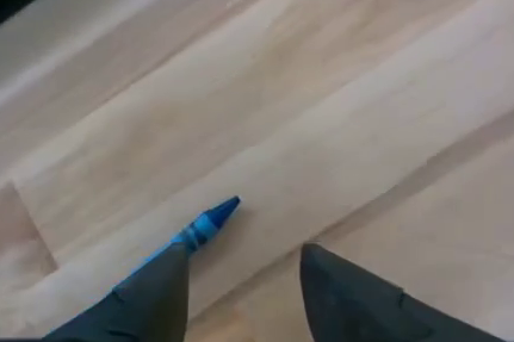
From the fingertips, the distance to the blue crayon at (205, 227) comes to 24 mm.
